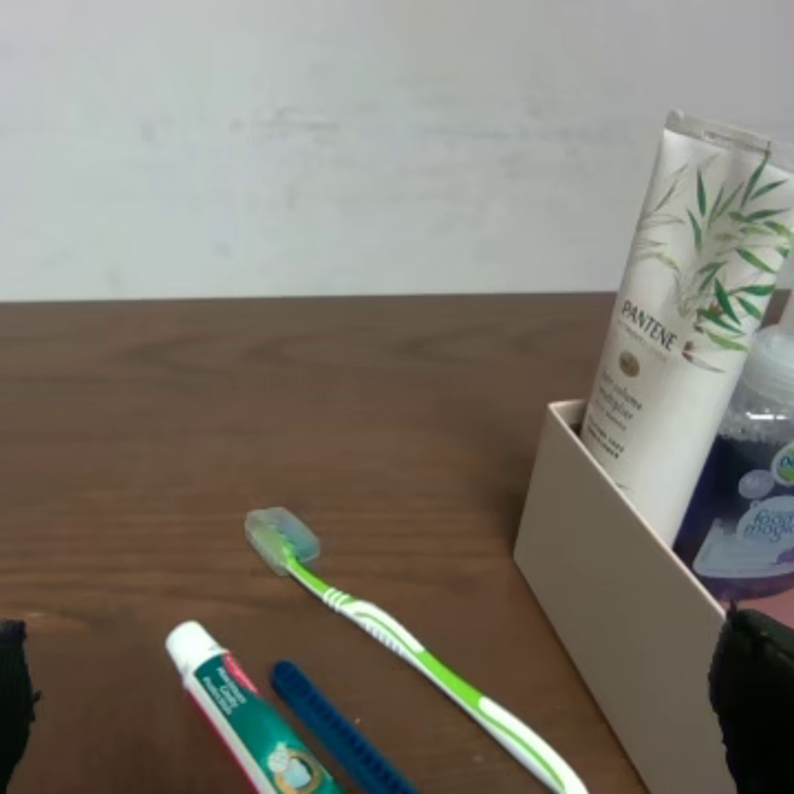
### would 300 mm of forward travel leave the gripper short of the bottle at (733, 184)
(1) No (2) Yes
(1)

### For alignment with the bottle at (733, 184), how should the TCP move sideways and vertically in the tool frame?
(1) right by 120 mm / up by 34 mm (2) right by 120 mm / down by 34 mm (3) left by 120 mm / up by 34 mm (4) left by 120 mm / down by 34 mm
(1)

